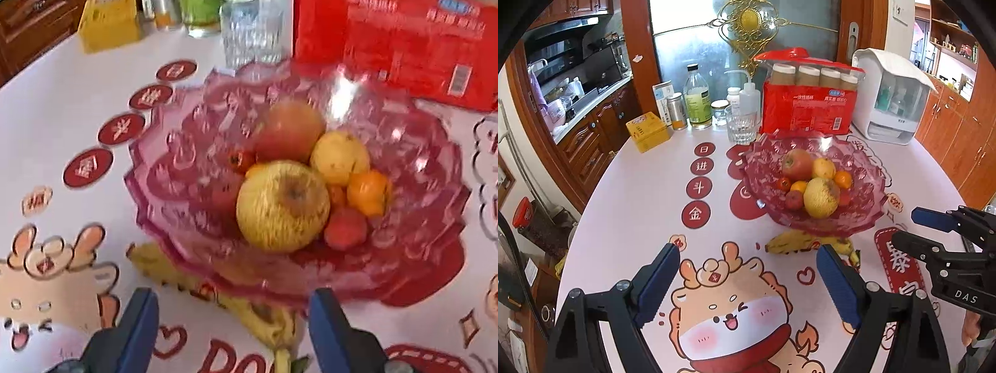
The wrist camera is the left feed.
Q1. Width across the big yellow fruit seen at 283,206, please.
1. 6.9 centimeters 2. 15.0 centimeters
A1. 1.

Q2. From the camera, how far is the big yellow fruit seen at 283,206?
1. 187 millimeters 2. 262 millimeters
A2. 2.

